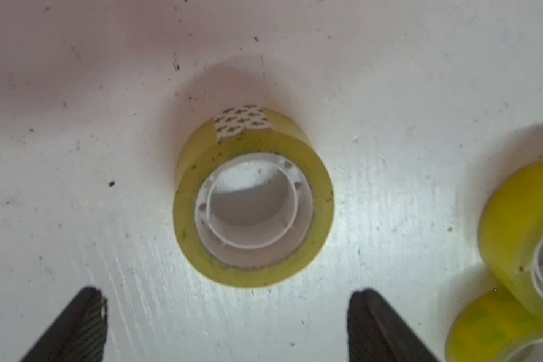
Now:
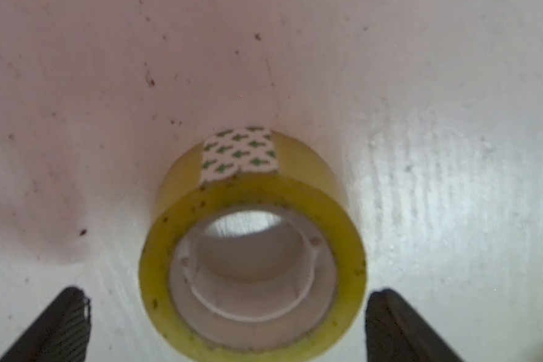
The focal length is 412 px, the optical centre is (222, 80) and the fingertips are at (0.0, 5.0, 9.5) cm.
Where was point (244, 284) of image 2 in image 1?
[244, 227]
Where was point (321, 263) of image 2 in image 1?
[302, 201]
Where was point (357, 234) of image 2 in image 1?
[327, 173]
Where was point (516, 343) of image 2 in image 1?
[431, 281]
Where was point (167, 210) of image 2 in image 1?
[194, 161]
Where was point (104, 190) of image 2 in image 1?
[132, 150]
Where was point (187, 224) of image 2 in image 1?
[209, 170]
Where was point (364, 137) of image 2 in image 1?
[327, 115]
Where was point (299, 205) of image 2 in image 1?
[287, 153]
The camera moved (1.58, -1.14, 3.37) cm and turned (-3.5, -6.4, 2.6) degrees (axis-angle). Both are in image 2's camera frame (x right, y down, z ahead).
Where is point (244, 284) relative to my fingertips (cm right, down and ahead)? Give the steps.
In image 1: (244, 227)
Lens distortion: small
Corrected for the turn = (244, 227) rotated by (3.5, 6.4, -2.6) degrees = (296, 199)
Disparity in y = 199 - 284 = -85 px
Pixels from centre = 199 - 80 = 119 px
Depth = (focal length × move down - pixels from centre × move ahead) / disparity = (412 × (-1.14) - 119 × 3.37) / (-85) = (-469.68 - 401.03) / (-85) = -870.71 / (-85) = 10.2 cm
Right of the camera ≈ 0.6 cm
Down from the camera ≈ 4.7 cm
Offset = (right, down, depth) - fingertips = (0.6, 4.7, 10.2) - (0.0, 5.0, 9.5) = (0.6, -0.3, 0.7) cm
Between the fingers? maybe
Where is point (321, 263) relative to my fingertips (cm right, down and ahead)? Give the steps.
In image 1: (302, 201)
Lens distortion: small
Corrected for the turn = (302, 201) rotated by (3.5, 6.4, -2.6) degrees = (354, 172)
Disparity in y = 172 - 263 = -91 px
Pixels from centre = 172 - 80 = 92 px
Depth = (focal length × move down - pixels from centre × move ahead) / disparity = (412 × (-1.14) - 92 × 3.37) / (-91) = (-469.68 - 310.04) / (-91) = -779.72 / (-91) = 8.6 cm
Right of the camera ≈ 2.1 cm
Down from the camera ≈ 3.6 cm
Offset = (right, down, depth) - fingertips = (2.1, 3.6, 8.6) - (0.0, 5.0, 9.5) = (2.1, -1.4, -0.9) cm
Between the fingers? maybe
